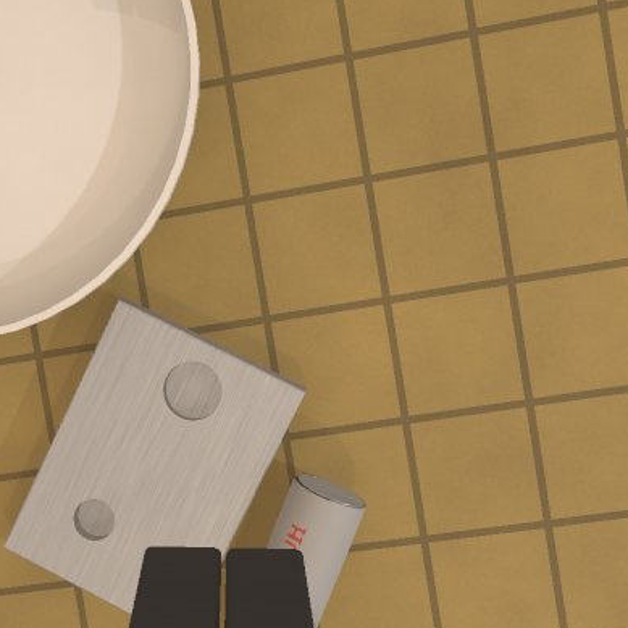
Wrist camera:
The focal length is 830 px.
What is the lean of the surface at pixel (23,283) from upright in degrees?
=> 70 degrees
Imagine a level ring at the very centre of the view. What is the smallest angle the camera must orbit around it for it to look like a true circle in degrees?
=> 3 degrees
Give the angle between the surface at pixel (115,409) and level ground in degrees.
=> 0 degrees
